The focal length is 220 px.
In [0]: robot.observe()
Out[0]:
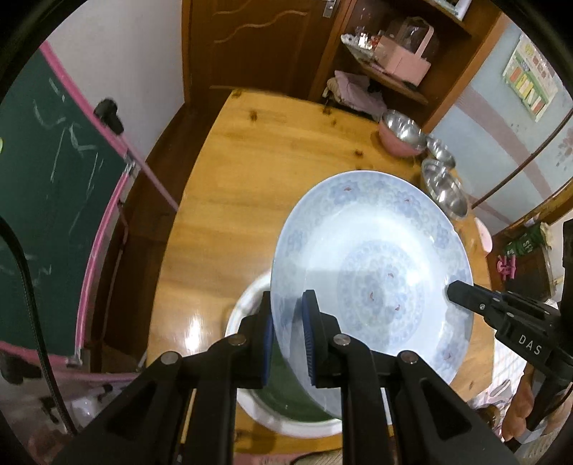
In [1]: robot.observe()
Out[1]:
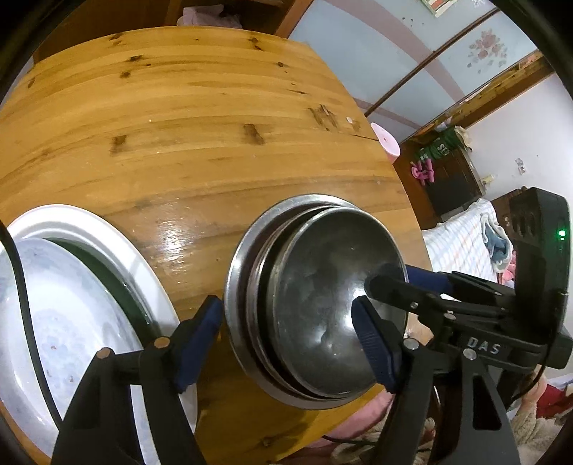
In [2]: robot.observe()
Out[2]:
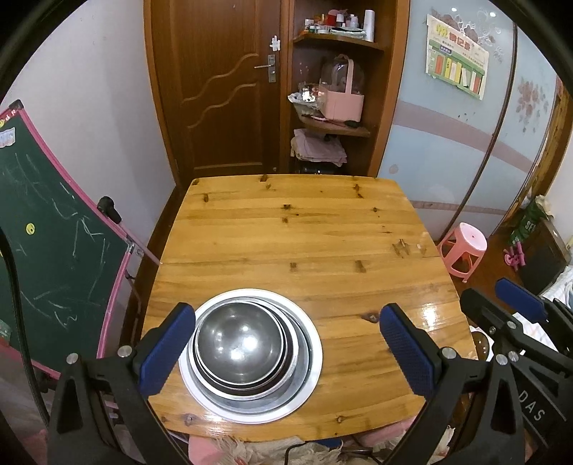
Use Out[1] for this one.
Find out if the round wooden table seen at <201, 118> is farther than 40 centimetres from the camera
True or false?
False
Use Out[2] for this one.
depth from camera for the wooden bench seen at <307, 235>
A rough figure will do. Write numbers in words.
Forty-eight centimetres
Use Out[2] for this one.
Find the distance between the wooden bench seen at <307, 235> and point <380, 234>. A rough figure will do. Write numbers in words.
Seventeen centimetres
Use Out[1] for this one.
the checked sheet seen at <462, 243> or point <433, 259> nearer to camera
Point <433, 259>
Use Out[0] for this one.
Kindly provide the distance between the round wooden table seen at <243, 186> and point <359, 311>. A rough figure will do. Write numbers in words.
Twenty-four centimetres
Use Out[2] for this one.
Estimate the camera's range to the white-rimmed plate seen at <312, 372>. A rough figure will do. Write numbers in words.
Twenty-eight centimetres
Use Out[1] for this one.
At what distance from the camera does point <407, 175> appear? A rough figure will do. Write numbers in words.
One hundred sixty-seven centimetres
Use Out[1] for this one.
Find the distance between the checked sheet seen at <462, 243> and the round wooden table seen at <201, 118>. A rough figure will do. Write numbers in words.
One hundred thirteen centimetres
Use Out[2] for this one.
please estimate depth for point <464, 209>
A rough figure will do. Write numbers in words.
One hundred eleven centimetres
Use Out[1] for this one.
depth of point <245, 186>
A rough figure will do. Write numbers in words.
Nineteen centimetres
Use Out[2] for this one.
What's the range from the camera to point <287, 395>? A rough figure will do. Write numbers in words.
Twenty-five centimetres
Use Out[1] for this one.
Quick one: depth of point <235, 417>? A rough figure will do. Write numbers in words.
Thirteen centimetres
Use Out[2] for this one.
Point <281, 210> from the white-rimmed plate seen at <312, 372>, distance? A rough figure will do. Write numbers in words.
Thirty-seven centimetres
